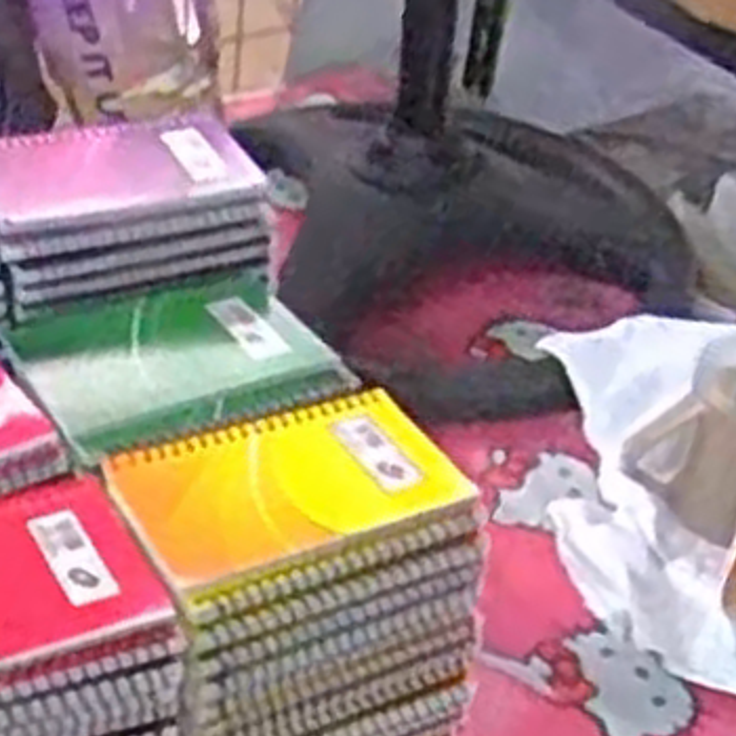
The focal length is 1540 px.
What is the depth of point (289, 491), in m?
0.626
